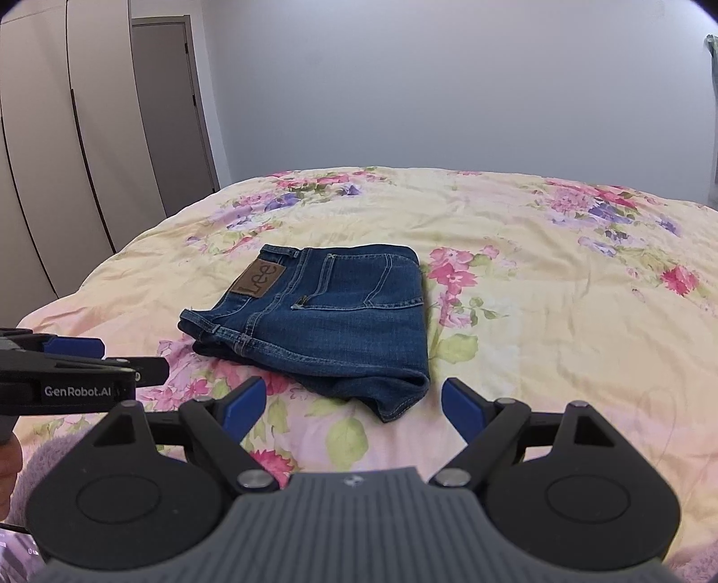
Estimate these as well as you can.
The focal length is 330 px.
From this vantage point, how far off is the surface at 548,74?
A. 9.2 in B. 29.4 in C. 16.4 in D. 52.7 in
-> D.
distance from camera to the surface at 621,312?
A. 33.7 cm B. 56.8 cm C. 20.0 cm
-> A.
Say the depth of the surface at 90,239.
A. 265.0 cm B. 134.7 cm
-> B.
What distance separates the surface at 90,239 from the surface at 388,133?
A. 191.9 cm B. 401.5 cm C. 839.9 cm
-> A.
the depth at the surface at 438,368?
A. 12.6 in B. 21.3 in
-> A.
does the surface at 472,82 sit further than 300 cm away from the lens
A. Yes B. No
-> B.
